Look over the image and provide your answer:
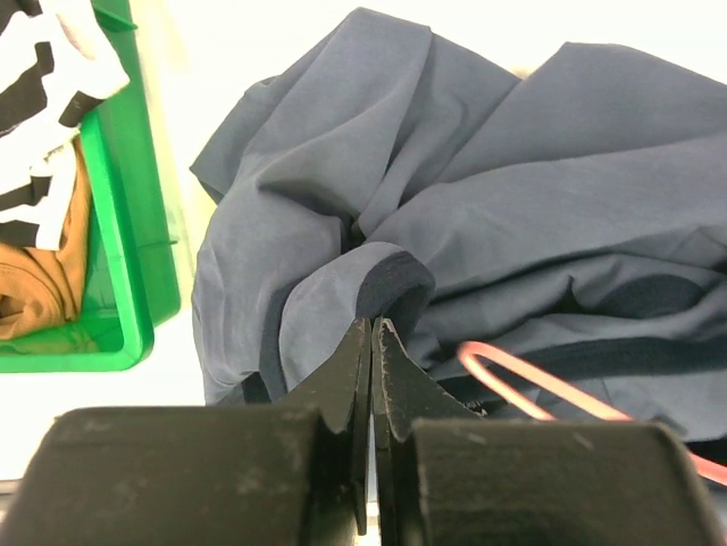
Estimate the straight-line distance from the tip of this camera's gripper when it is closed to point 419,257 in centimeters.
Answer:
6.1

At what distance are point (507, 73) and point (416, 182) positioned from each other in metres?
0.07

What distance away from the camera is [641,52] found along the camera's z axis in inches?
7.81

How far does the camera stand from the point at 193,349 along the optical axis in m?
0.30

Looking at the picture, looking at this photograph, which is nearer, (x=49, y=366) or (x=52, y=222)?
(x=49, y=366)

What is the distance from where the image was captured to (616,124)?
7.92 inches

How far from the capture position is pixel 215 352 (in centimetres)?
20.9

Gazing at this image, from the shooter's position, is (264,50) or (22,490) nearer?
(22,490)

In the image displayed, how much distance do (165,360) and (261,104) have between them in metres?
0.19

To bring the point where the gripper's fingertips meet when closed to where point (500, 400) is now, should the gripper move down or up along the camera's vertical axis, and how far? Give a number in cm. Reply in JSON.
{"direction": "down", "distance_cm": 4.3}

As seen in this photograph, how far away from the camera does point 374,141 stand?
197 mm

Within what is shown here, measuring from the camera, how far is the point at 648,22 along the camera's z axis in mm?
217

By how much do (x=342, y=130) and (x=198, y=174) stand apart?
0.336 ft

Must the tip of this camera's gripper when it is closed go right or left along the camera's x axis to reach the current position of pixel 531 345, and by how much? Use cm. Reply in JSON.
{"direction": "right", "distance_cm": 7.2}

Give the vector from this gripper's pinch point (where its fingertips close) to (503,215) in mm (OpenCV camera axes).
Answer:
(55, -43, 35)

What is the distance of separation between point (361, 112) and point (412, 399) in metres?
0.15

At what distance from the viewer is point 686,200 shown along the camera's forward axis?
0.17 m

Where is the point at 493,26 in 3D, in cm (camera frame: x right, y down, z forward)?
(6.5, -12.9, 22.9)

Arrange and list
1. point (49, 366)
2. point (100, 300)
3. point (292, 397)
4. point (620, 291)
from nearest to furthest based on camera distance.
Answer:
point (292, 397), point (620, 291), point (49, 366), point (100, 300)

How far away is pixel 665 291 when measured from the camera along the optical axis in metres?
0.17

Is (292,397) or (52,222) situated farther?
(52,222)

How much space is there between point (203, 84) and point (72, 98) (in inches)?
3.29

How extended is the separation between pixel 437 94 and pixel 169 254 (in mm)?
189

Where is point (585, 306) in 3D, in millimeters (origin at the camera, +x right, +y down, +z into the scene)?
(95, 14, 194)

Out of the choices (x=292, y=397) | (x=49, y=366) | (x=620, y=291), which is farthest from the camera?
(x=49, y=366)

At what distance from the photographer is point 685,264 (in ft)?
0.59

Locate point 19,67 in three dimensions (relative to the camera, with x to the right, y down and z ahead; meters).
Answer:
(-0.187, -0.110, 0.235)
